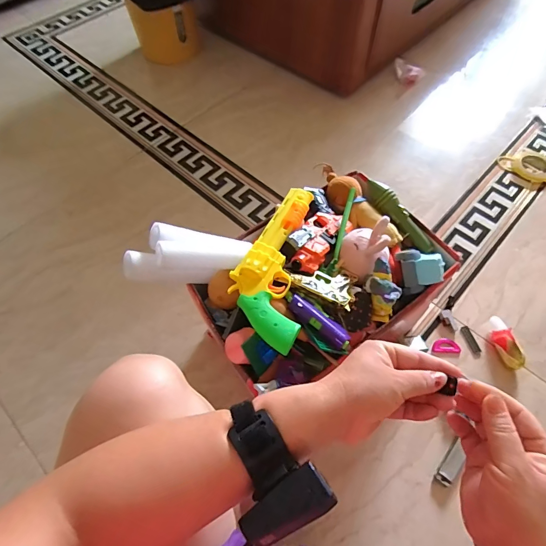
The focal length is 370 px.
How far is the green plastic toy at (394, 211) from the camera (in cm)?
64.4
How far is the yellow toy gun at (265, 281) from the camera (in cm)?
53.6
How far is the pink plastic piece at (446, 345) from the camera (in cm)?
80.1
